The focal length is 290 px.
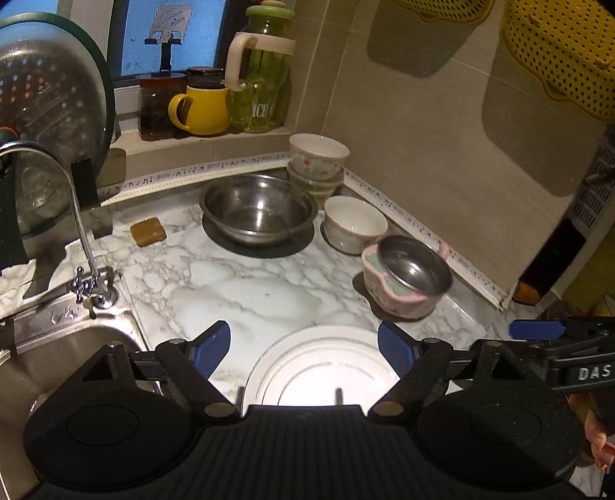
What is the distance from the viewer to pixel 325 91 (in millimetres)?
508

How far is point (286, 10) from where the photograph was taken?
0.346 metres

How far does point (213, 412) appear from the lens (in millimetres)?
57

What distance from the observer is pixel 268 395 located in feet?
0.808

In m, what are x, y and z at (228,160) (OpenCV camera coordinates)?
(-0.138, -0.168, 0.481)

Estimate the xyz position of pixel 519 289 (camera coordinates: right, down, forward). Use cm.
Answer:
(44.5, 7.1, 47.6)

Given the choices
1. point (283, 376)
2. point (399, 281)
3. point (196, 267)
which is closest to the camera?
point (283, 376)

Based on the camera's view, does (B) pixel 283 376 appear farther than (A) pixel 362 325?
No

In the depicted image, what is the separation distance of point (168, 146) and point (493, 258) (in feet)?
1.764

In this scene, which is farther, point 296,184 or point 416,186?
point 296,184

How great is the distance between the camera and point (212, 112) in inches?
15.84

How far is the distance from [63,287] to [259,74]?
45.1cm

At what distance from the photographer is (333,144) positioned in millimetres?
514

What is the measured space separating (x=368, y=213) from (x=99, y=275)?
0.428m

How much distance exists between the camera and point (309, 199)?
47.5 cm

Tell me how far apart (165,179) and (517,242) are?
0.559 metres

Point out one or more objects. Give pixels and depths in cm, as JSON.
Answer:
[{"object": "white plate", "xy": [319, 369], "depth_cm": 28.4}, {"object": "marble tabletop", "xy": [250, 292], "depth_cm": 37.2}]

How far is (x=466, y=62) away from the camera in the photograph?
1.010ft
